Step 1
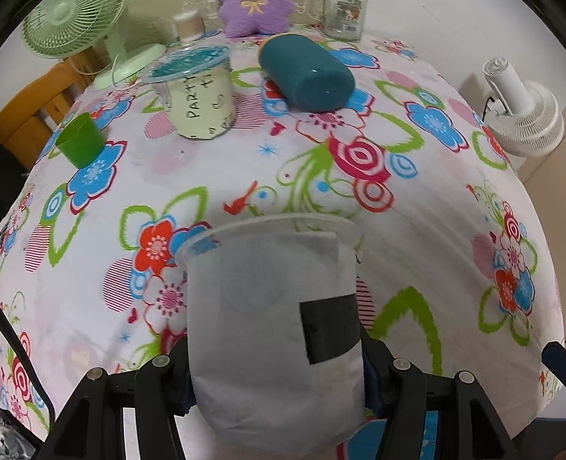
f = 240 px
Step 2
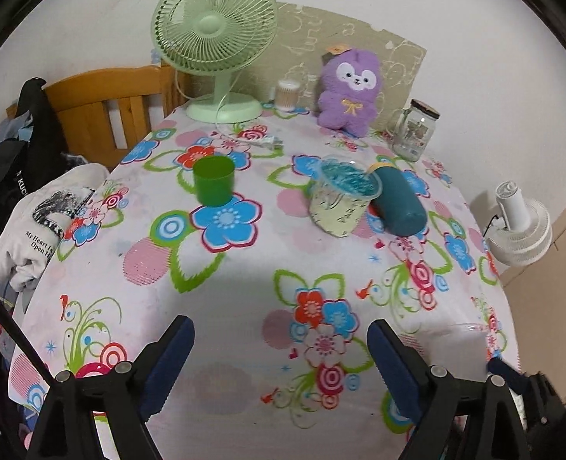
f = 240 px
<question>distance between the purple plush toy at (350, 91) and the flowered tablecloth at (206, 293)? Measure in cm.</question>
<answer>48.3 centimeters.</answer>
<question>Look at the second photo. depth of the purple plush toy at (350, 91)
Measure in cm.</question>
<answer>44.3 centimeters.</answer>
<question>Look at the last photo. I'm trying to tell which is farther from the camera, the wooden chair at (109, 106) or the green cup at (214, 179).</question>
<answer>The wooden chair.</answer>
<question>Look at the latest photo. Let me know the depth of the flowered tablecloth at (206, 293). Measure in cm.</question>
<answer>21.5 centimeters.</answer>
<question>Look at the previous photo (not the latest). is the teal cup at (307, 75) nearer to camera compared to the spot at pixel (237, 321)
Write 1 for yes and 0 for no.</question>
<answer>0</answer>
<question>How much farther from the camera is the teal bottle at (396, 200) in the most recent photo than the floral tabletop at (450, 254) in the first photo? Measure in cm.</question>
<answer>15.6 centimeters.</answer>
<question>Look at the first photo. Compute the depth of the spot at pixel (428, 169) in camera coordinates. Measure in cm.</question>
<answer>17.4 centimeters.</answer>
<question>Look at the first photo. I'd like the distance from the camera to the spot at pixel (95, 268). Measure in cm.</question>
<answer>14.0 centimeters.</answer>
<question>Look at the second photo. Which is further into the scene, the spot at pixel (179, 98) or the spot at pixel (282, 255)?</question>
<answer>The spot at pixel (179, 98).</answer>
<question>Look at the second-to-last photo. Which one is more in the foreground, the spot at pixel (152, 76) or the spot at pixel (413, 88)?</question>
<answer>The spot at pixel (152, 76).</answer>
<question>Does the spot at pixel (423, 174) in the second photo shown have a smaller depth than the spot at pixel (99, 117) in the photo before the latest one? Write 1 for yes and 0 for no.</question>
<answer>0</answer>
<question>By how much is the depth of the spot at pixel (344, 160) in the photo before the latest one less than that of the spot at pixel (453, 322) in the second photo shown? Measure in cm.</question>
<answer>5.8 centimeters.</answer>
